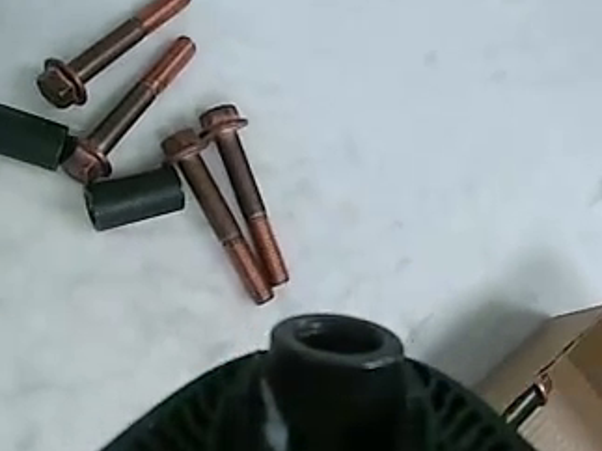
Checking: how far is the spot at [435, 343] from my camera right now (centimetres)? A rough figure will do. 36 centimetres.
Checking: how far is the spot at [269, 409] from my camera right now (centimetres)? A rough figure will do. 12 centimetres.
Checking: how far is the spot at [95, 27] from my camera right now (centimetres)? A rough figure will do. 34 centimetres.
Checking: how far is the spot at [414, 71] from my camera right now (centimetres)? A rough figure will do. 39 centimetres.
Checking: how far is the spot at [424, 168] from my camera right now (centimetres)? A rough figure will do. 38 centimetres.
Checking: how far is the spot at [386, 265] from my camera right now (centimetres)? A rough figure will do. 36 centimetres.
